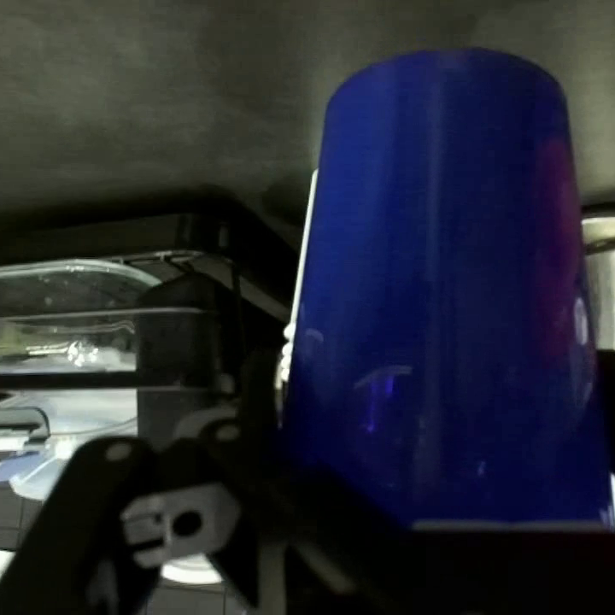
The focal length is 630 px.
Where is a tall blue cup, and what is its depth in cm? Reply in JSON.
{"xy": [440, 408], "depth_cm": 11.9}
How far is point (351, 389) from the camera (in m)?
0.126
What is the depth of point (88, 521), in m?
0.092
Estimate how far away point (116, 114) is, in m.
0.292
